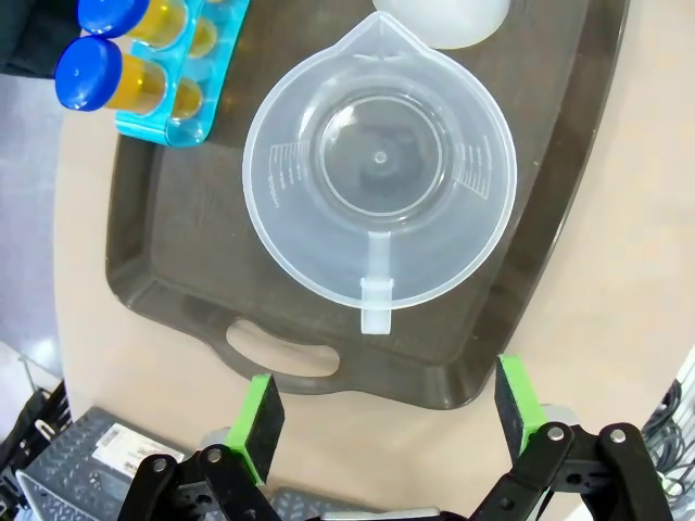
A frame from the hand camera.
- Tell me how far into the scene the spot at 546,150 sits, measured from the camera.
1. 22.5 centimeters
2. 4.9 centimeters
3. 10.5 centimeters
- 1
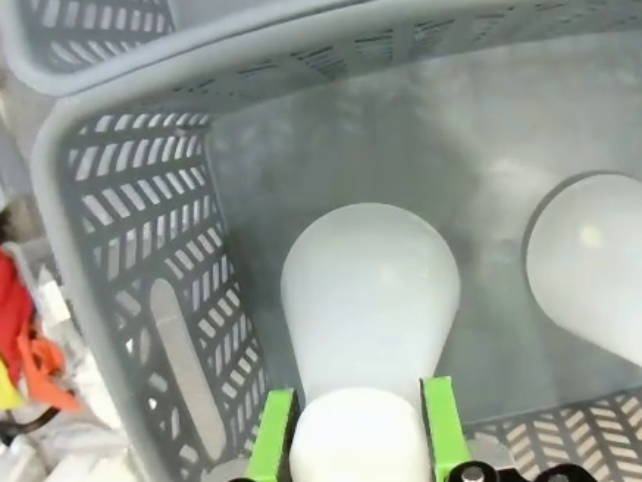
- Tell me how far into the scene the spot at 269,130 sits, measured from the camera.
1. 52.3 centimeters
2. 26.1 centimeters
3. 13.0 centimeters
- 2
